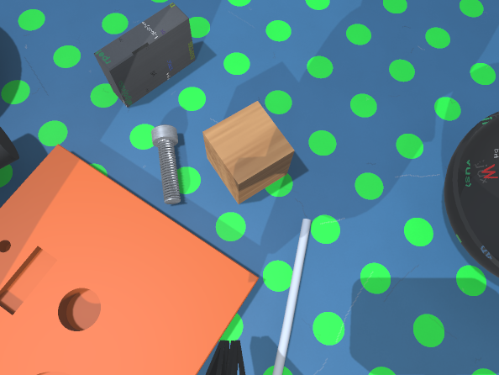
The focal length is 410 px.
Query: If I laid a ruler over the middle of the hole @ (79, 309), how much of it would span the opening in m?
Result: 0.02
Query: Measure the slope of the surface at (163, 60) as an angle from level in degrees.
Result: 90
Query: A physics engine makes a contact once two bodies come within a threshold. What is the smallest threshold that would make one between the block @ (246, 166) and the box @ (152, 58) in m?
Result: 0.06
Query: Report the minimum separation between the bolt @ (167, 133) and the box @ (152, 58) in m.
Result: 0.03
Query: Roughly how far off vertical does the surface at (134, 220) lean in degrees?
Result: 90
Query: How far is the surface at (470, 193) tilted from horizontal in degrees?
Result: 0
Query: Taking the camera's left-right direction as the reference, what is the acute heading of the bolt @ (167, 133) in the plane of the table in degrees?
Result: 80
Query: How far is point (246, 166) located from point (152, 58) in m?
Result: 0.09
